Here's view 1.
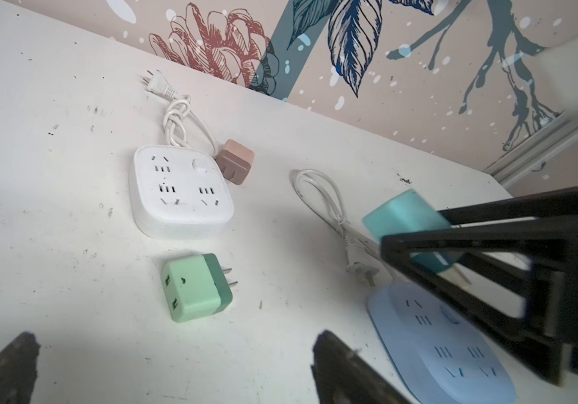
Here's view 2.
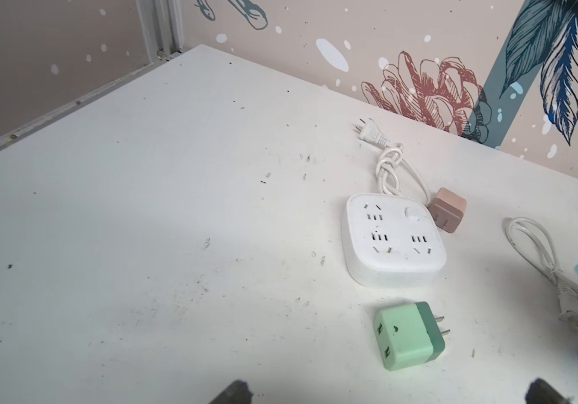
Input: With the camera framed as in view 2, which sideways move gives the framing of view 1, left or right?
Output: Right
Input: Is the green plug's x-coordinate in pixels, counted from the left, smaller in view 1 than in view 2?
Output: Yes
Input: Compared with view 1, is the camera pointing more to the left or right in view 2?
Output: Left
